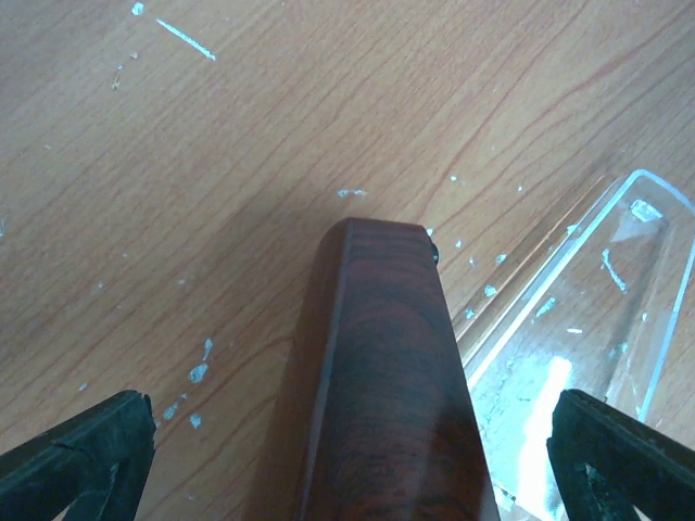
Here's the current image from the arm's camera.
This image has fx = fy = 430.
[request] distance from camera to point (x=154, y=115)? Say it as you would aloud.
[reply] one hundred forty-nine millimetres
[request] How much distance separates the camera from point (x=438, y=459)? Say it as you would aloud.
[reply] seventy-three millimetres
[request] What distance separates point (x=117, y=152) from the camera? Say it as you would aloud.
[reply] one hundred forty-seven millimetres
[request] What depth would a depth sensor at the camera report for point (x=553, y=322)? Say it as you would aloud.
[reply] one hundred seventy-one millimetres
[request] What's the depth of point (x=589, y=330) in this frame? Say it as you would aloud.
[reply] one hundred seventy-three millimetres
